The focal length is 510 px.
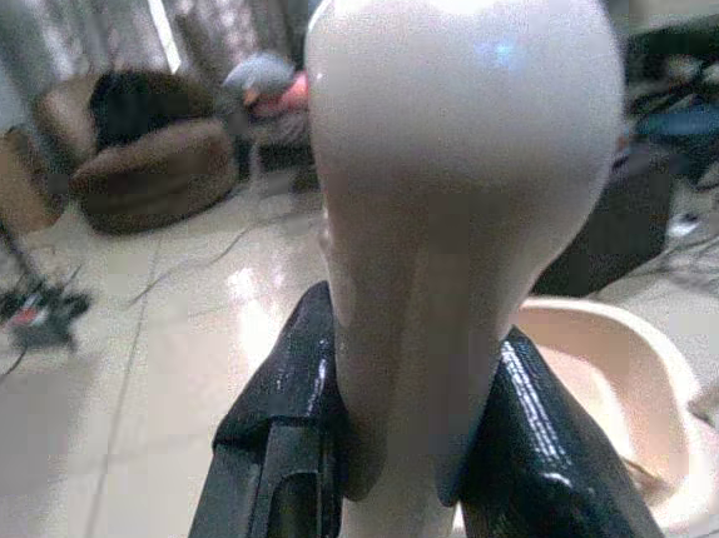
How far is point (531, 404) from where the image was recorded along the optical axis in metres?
0.061

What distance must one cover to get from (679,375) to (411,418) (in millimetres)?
444

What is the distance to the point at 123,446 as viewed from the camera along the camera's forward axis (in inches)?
41.30

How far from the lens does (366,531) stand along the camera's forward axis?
0.079 metres

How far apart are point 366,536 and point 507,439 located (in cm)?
3.4

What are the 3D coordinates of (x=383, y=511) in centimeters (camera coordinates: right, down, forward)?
(0.4, 3.5, 7.3)

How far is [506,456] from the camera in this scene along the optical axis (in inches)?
2.29

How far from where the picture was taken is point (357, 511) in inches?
2.94

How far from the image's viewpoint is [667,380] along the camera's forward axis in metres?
0.419

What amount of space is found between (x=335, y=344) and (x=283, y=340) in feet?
0.048

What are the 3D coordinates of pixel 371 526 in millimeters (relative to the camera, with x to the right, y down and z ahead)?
(2, 39, 77)

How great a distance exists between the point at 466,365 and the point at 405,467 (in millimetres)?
19

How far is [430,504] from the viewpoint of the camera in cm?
7.2

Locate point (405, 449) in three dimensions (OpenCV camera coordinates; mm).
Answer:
(6, 23, 64)

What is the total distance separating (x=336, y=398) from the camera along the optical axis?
6.3 cm

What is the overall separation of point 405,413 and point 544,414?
0.054 ft

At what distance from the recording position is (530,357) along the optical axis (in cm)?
6.8

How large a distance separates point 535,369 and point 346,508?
3.5 cm
